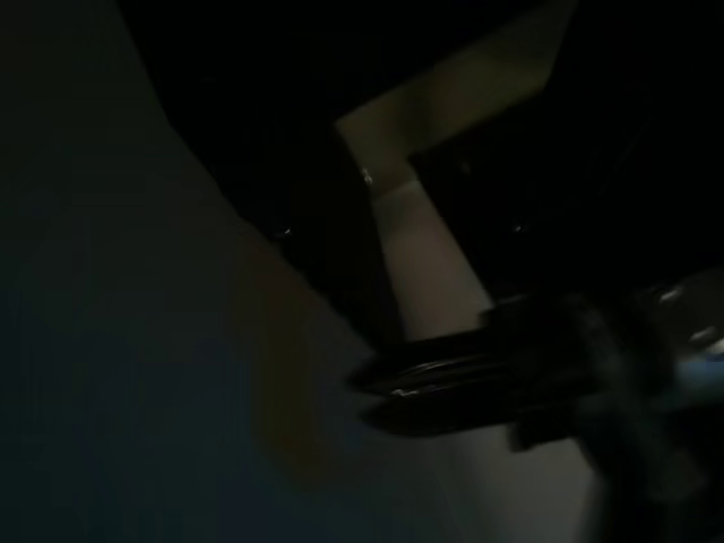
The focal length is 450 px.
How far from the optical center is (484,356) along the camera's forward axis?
0.191 meters

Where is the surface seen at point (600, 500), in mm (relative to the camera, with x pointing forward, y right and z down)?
(211, 112, 105)

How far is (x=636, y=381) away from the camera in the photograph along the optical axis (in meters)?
0.168

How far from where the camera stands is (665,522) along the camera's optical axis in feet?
0.572

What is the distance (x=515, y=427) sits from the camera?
193 mm

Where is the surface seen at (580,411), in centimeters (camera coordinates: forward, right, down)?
(17.8, 8.7, 5.3)

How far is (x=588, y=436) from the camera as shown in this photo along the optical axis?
0.175 m

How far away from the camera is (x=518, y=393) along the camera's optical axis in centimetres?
19.8

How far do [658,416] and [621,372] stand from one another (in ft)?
0.109

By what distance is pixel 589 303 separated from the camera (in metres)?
0.213

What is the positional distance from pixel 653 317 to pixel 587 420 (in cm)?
6.1

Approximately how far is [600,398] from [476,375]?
4.9cm

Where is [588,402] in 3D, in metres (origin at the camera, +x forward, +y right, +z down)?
(0.175, 0.088, 0.048)

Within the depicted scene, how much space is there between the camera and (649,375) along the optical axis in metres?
0.174

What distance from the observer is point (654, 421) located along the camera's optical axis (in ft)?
0.568
